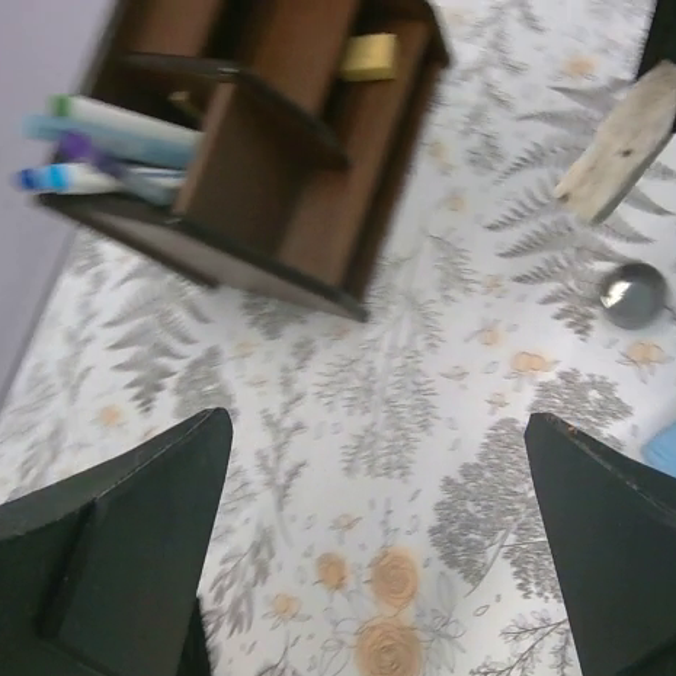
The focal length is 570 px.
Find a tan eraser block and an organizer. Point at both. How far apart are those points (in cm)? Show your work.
Tan eraser block: at (369, 58), depth ≈ 32.8 cm
Organizer: at (282, 210), depth ≈ 33.3 cm
Gap across the image ≈ 10.0 cm
Depth gap = 33.3 − 32.8 = 0.5 cm
Straight-line distance = √(gap across the image² + depth gap²) = √(10.0² + 0.5²) = 10.0 cm
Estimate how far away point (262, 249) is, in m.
0.325
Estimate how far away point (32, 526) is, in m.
0.072
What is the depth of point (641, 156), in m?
0.185
